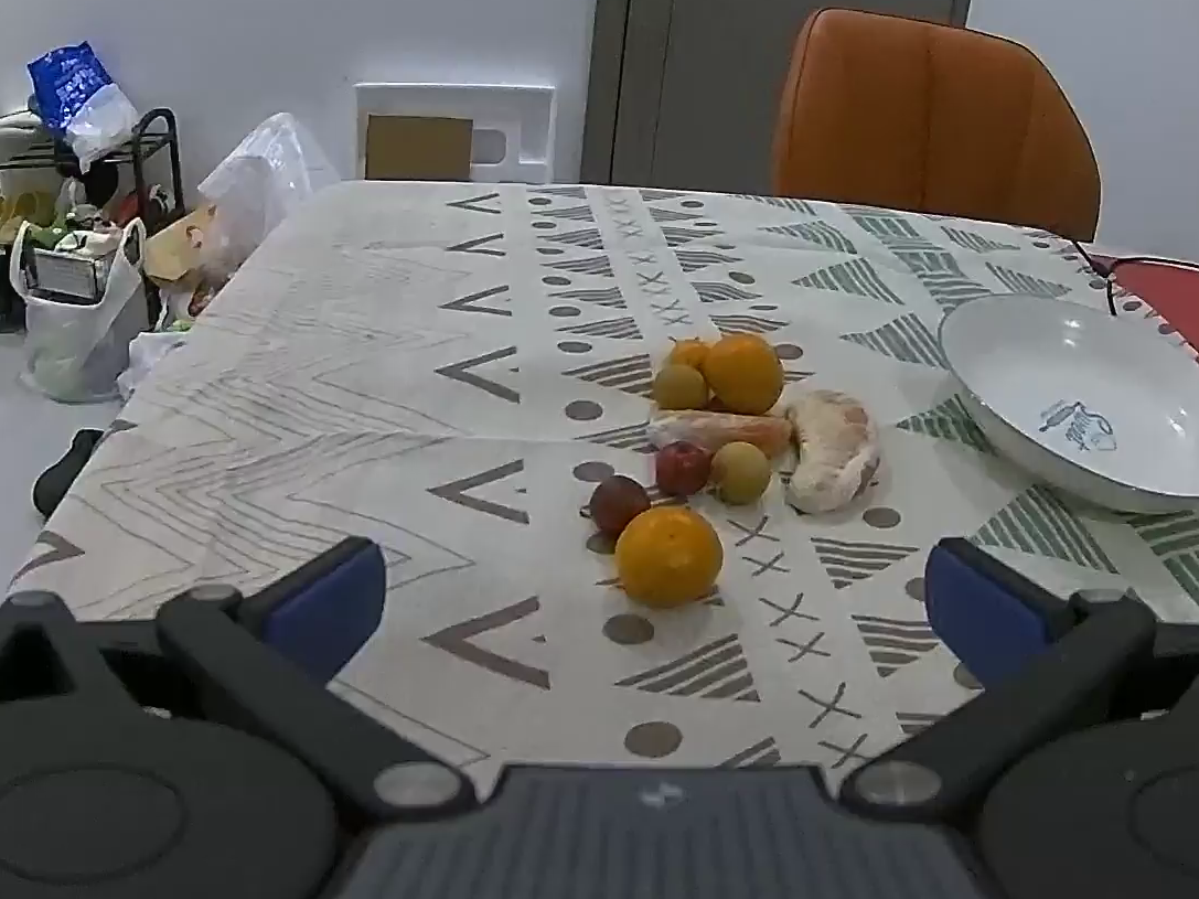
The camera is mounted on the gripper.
Question: In this image, is the small orange located at (670, 550) narrower than 2.1 inches? Return a boolean.
Answer: True

Question: How distant is the tan round fruit located at (737, 471) from the small orange located at (670, 550)?
Answer: About 2.9 inches

Question: checking depth order, the small orange located at (670, 550) or the tan round fruit located at (737, 471) nearer the camera?
Answer: The small orange

